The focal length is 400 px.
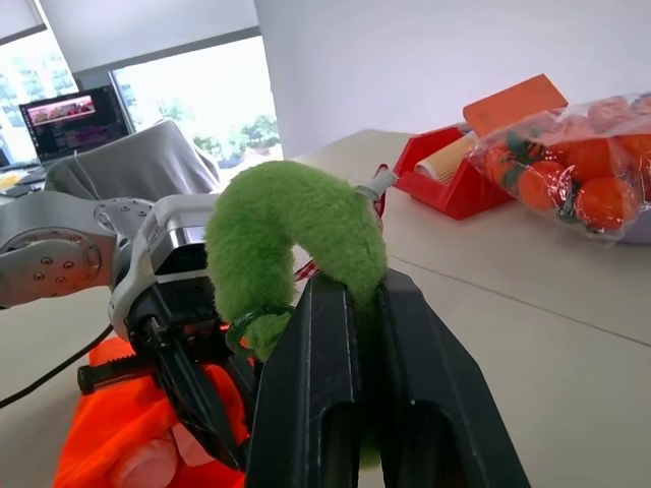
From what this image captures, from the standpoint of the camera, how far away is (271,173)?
0.09 m

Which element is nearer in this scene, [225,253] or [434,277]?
[225,253]

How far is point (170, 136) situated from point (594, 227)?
1.03 metres

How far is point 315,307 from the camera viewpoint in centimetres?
7.5

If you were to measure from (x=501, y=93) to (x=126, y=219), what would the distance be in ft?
1.38

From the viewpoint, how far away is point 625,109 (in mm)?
383

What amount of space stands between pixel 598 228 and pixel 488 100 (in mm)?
219

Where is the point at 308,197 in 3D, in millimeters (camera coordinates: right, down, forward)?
(-2, -10, 85)

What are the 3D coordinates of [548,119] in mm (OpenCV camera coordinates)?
(222, -120, 389)

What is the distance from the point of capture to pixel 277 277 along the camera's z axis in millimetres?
99

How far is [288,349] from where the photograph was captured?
6.6 centimetres

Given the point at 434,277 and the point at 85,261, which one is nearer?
the point at 85,261

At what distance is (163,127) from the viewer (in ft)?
3.53

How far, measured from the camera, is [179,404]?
202 millimetres

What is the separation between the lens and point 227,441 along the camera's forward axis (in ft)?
0.60

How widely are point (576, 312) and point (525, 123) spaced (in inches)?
7.98

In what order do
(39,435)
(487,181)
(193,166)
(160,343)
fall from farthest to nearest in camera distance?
(193,166) > (487,181) > (39,435) > (160,343)

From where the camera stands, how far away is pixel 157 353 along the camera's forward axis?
0.685 ft

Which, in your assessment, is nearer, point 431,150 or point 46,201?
point 46,201

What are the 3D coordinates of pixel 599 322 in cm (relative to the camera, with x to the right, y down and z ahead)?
(18.8, 5.4, 26.9)

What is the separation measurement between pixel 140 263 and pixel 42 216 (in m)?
0.09

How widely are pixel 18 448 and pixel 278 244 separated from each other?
31.2 cm

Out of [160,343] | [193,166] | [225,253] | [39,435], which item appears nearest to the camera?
[225,253]
